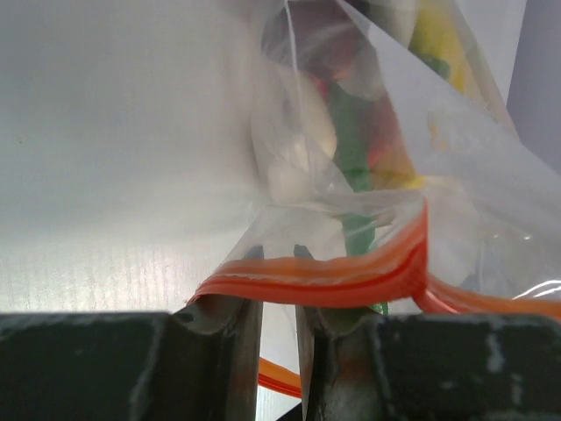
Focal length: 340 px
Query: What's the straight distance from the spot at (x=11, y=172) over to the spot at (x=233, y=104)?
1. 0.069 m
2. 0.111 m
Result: 2
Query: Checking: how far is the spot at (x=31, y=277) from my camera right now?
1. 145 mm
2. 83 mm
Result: 1
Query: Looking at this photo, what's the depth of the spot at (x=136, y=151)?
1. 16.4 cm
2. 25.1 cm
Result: 1
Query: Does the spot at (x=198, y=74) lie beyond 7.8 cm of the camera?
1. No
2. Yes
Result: 2
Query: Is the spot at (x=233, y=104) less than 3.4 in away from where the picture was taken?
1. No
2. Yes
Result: 1
